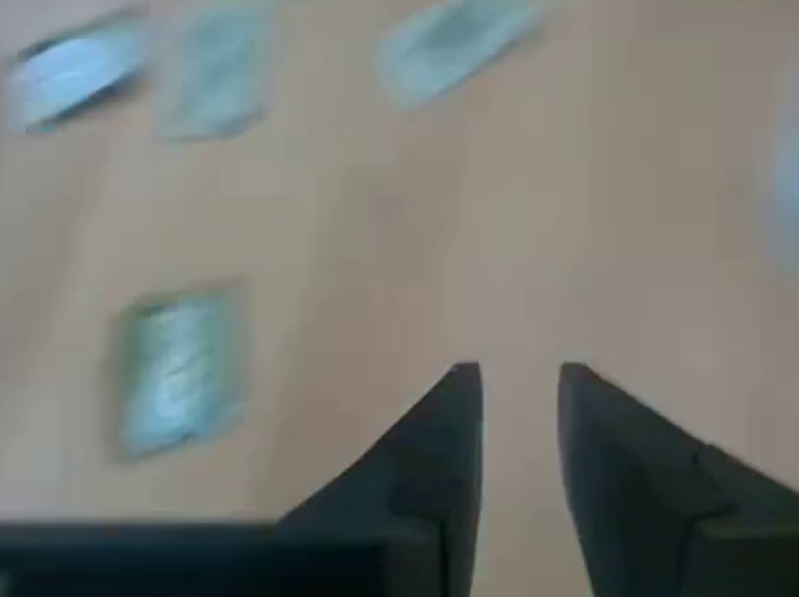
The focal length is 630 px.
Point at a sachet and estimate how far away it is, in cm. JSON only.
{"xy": [182, 367], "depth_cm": 21.3}
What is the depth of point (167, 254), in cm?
22.7
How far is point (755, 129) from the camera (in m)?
0.210
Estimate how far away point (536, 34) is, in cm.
23.2
